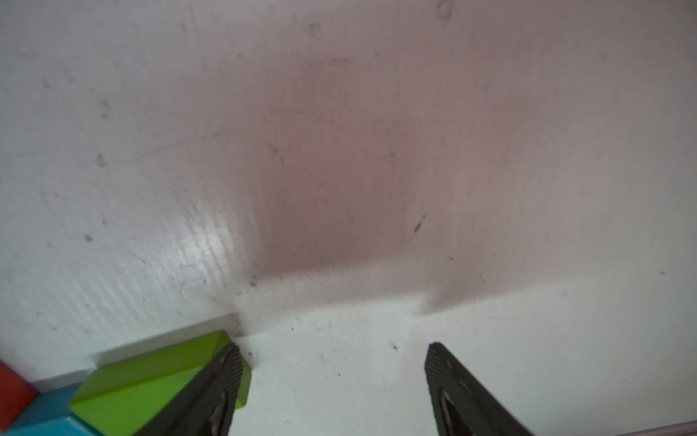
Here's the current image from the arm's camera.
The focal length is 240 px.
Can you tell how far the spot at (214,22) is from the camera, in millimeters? 60 millimeters
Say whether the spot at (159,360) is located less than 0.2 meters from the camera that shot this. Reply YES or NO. YES
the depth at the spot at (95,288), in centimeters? 8.9 centimeters
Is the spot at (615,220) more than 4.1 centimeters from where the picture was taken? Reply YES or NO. YES
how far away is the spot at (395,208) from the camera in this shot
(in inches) 3.4 inches
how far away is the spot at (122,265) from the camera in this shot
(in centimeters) 8.6 centimeters
